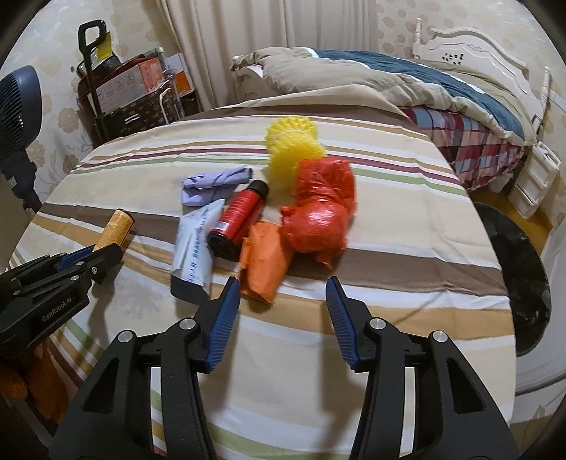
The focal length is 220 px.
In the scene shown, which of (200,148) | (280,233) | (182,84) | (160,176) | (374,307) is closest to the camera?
(374,307)

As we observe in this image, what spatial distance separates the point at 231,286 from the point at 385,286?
0.097 m

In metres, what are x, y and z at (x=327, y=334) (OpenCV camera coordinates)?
(0.025, 0.062, 0.115)

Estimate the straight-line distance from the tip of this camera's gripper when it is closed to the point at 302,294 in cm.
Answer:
1.3

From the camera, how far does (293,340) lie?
0.114 m

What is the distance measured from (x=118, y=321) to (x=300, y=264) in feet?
0.491

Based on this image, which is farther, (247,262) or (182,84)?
(182,84)

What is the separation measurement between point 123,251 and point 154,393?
13.2cm

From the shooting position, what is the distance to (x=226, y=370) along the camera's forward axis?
0.103m

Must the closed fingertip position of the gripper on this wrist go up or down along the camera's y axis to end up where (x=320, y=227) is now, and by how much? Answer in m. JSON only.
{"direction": "up", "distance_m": 0.037}

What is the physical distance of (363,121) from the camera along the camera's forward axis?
0.293m

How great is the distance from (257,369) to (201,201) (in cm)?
14.8

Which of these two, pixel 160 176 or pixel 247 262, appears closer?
pixel 247 262

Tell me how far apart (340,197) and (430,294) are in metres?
0.095

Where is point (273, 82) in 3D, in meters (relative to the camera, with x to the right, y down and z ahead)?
(-0.030, -0.427, 0.537)

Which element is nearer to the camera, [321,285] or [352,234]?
[321,285]

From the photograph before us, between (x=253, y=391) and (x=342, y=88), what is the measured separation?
1.288ft

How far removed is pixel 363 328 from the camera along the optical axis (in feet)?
0.245

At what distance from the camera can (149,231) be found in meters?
0.179

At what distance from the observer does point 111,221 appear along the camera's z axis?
0.498 feet

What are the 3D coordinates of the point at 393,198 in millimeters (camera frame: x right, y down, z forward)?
(101, -27, 182)

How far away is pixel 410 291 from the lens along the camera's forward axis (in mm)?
124

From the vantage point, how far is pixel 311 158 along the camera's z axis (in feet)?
0.546

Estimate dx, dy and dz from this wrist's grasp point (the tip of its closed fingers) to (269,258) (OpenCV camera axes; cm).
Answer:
(-1.0, -1.8, 0.3)

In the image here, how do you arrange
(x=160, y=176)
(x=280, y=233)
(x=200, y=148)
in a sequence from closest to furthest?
(x=280, y=233) → (x=160, y=176) → (x=200, y=148)

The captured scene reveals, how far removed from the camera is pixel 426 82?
1.218 feet

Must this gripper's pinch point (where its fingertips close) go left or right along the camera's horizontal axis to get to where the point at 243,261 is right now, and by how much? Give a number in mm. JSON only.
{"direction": "left", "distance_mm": 26}
